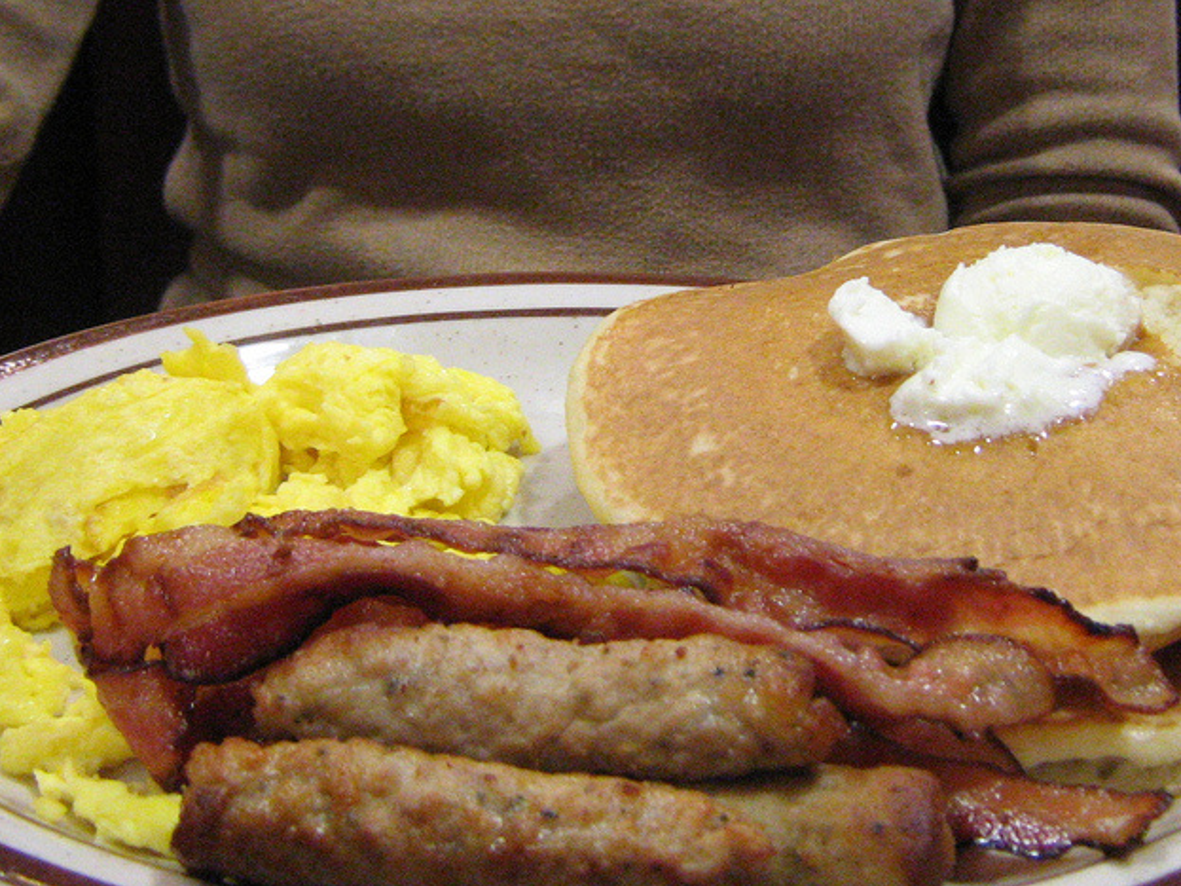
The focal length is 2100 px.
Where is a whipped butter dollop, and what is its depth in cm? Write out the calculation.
Pixel: (998, 342)
Edges: (846, 361), (1140, 325)
Apparent span = sqrt((1140 - 846)^2 + (361 - 325)^2) = 296 px
Real span ≈ 5.2 cm
Distance from the camera = focal length * real span / apparent span = 2100 * 5.2 / 296 = 36.9 cm
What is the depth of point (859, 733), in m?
0.295
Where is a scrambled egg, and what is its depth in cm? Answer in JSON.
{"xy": [135, 494], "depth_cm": 37.5}
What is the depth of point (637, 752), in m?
0.278
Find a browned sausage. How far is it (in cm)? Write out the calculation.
Pixel: (554, 833)
Edges: (182, 816), (950, 856)
Apparent span = sqrt((950 - 182)^2 + (856 - 816)^2) = 769 px
Real span ≈ 9.9 cm
Distance from the camera = focal length * real span / apparent span = 2100 * 9.9 / 769 = 27.0 cm
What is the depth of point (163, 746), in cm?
29.6
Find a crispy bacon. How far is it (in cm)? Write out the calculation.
Pixel: (579, 590)
Edges: (52, 590), (1138, 644)
Apparent span = sqrt((1138 - 52)^2 + (644 - 590)^2) = 1087 px
Real span ≈ 15.5 cm
Distance from the camera = focal length * real span / apparent span = 2100 * 15.5 / 1087 = 29.9 cm
